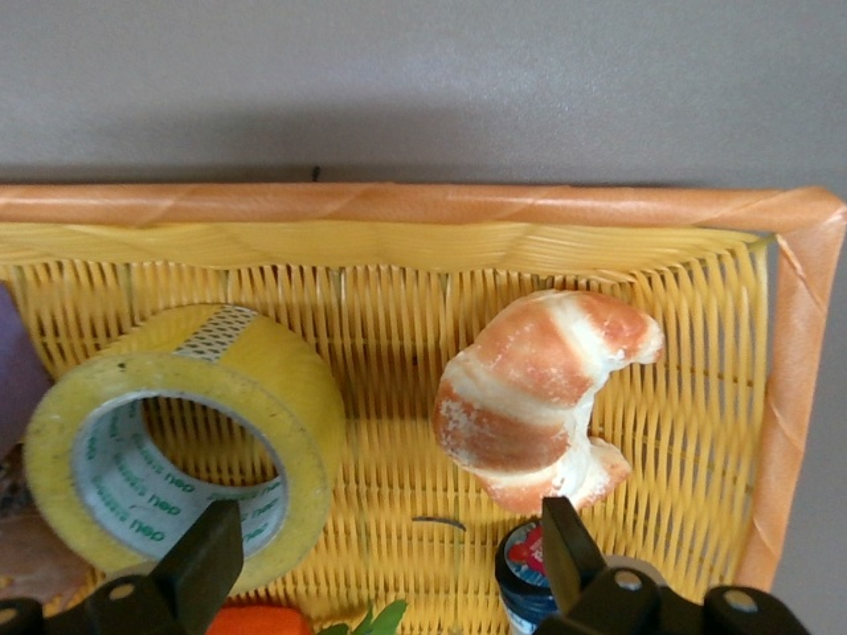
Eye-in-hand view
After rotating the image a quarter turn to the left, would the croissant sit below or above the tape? above
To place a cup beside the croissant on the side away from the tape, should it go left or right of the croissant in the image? right
